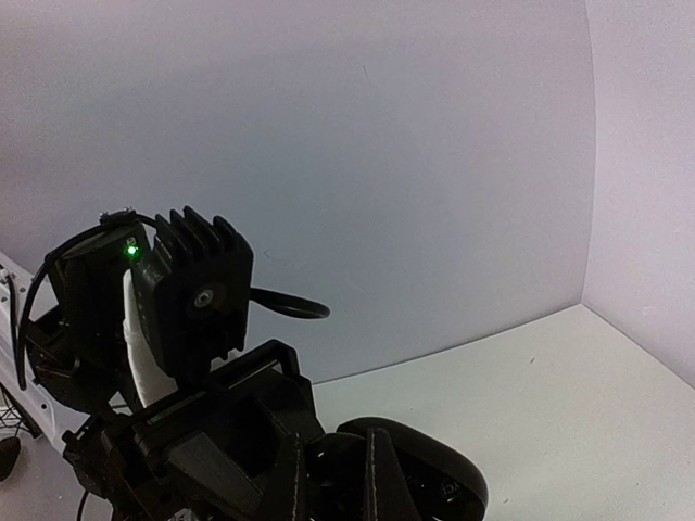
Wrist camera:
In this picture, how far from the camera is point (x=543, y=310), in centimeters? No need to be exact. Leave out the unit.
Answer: 63
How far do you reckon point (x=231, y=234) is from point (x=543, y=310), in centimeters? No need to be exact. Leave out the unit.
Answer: 67
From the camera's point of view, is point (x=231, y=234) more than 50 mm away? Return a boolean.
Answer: true
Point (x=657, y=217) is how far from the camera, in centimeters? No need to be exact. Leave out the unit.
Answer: 43
